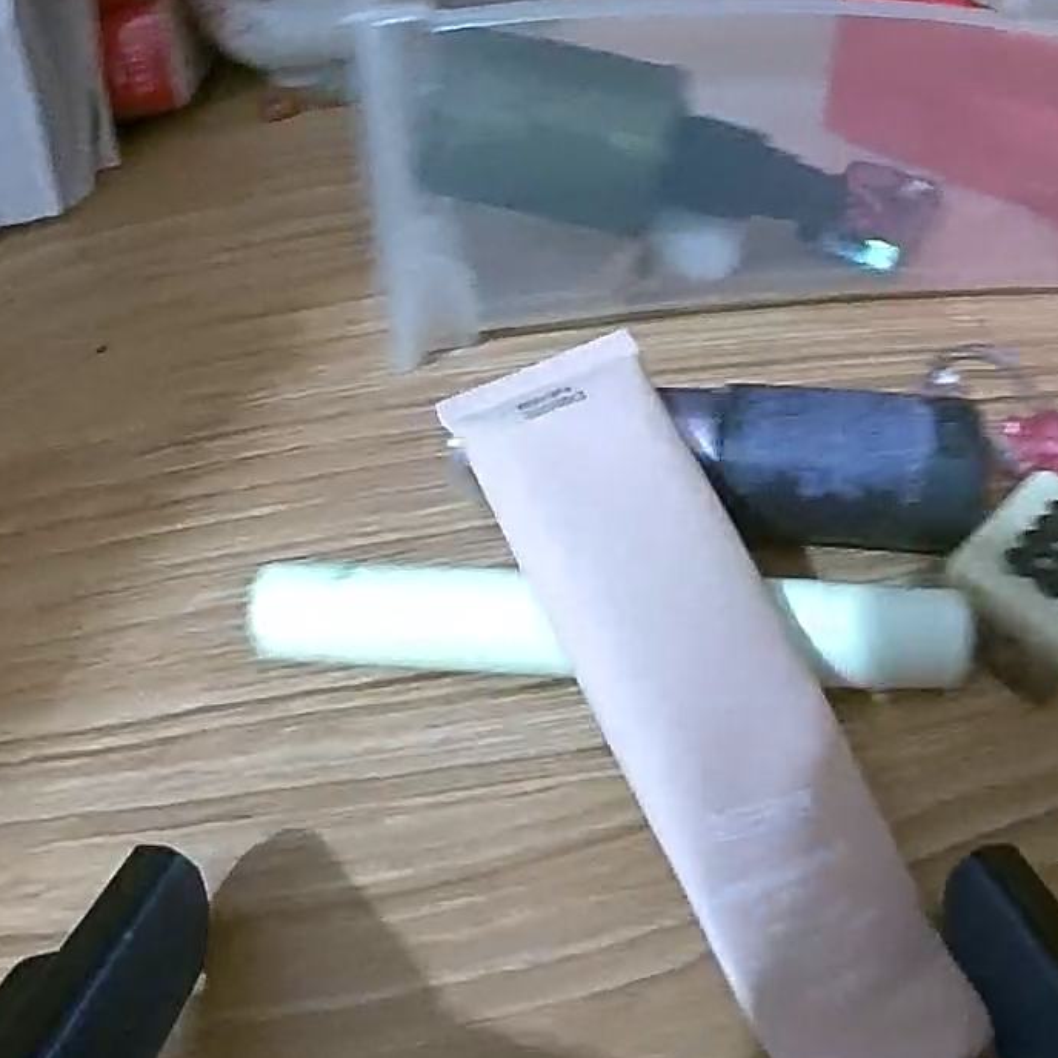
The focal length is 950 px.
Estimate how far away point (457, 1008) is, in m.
0.111
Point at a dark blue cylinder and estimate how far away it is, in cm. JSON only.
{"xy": [846, 468], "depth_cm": 14.2}
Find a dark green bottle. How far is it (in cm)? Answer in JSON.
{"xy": [560, 131], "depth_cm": 16.4}
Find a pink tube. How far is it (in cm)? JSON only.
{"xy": [702, 738], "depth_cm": 11.3}
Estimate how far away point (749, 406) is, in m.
0.147
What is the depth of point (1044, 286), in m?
0.217
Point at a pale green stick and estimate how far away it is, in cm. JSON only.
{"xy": [408, 622], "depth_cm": 13.6}
